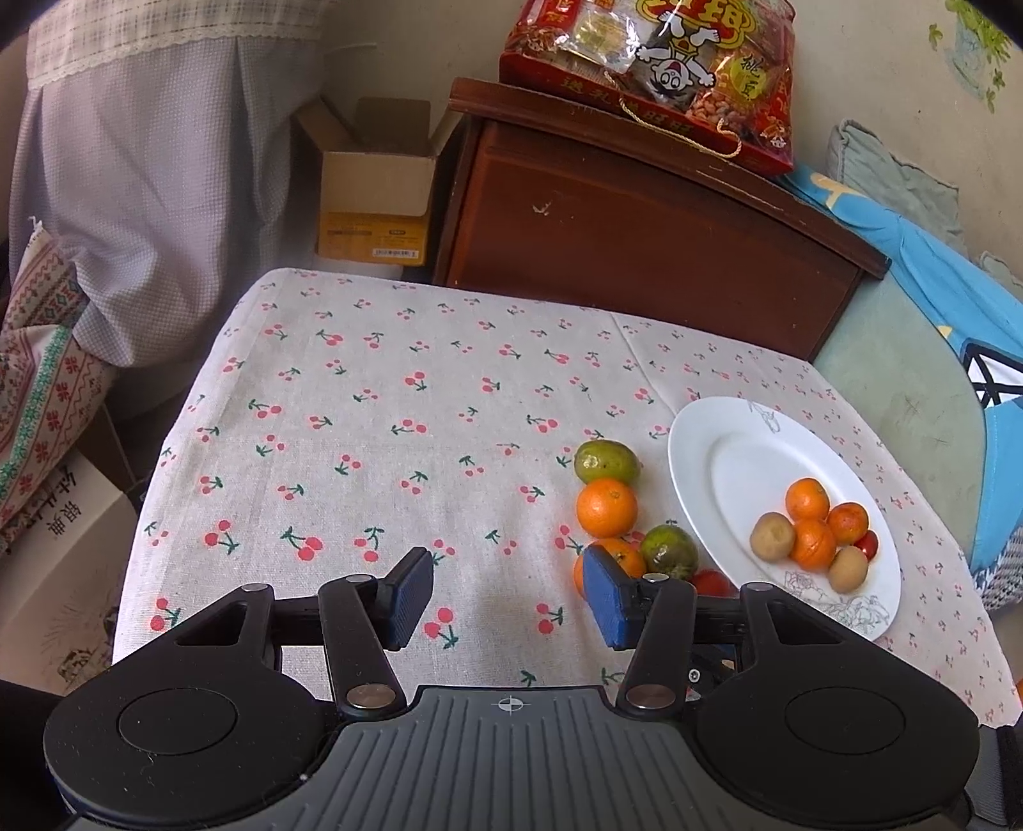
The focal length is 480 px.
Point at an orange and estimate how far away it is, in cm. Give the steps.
Pixel: (605, 506)
Opposite edges: (576, 511), (637, 504)
Span in pixels = sqrt((637 - 576)^2 + (511 - 504)^2) = 61 px
True span: about 2.9 cm
Depth = focal length * true span / span in pixels = 480 * 2.9 / 61 = 22.8 cm
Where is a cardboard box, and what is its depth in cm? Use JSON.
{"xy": [378, 163], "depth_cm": 42.8}
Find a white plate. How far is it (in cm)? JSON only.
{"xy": [736, 454], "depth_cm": 30.3}
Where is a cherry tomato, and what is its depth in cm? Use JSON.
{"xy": [868, 543], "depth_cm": 25.1}
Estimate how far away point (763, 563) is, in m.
0.236
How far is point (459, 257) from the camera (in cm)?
39.7
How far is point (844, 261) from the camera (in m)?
0.403
